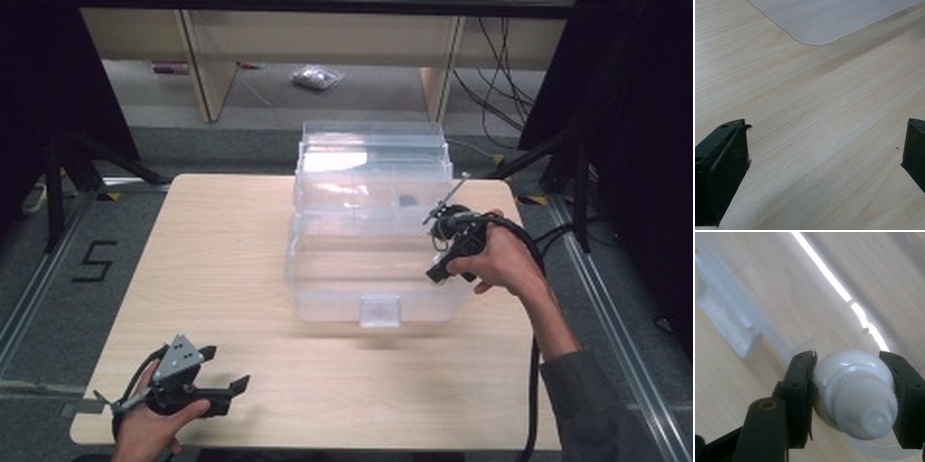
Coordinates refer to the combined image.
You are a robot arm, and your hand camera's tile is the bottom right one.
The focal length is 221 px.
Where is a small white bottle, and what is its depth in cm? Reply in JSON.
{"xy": [854, 390], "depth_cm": 7.3}
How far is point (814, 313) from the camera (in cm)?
24.1
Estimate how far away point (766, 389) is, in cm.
23.8
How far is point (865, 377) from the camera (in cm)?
7.6
